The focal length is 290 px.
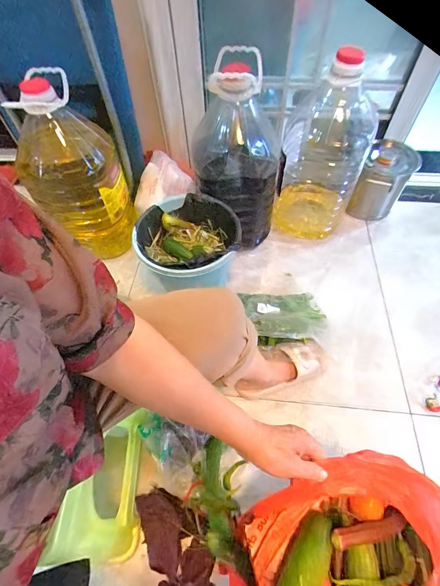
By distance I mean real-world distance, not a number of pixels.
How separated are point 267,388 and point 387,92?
975 mm

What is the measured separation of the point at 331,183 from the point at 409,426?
0.735 m

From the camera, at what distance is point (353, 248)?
1007mm

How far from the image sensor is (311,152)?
0.886 m

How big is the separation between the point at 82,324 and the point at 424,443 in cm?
82.7

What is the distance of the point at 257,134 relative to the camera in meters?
0.815

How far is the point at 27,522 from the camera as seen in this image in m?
0.226

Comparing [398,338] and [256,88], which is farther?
[398,338]

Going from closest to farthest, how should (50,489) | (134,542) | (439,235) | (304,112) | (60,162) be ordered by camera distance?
(50,489), (134,542), (60,162), (304,112), (439,235)

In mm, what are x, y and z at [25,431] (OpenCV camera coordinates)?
(-149, 106, 225)

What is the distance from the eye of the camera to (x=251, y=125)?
78.8cm

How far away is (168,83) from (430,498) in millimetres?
1263

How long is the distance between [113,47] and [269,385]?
991 millimetres

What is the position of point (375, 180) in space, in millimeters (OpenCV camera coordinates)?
(497, -358, 940)

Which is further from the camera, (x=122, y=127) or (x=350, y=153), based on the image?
(x=122, y=127)

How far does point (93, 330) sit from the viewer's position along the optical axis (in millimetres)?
273

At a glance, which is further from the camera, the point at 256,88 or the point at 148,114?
the point at 148,114

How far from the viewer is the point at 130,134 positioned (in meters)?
1.006

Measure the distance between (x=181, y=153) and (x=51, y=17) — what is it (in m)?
0.503

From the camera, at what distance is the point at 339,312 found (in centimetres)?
88.2

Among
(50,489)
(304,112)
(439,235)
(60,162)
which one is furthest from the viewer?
(439,235)

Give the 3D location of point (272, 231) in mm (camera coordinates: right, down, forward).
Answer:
(184, -217, 1044)

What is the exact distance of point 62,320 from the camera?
250mm
